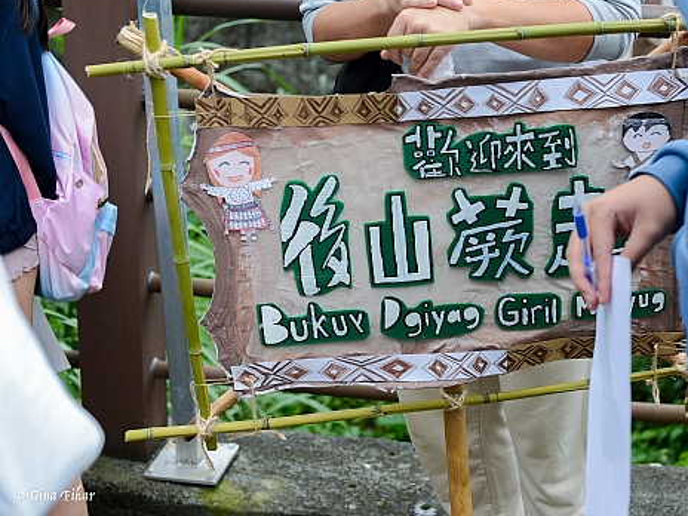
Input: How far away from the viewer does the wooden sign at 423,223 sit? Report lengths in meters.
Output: 1.960 meters
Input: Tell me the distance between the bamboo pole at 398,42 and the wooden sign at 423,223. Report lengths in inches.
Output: 11.2 inches
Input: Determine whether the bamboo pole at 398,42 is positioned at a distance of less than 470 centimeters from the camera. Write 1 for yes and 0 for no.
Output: 1
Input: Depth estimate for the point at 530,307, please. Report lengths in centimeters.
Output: 200.8 centimeters
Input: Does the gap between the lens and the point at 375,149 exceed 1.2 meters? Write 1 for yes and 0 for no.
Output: 1
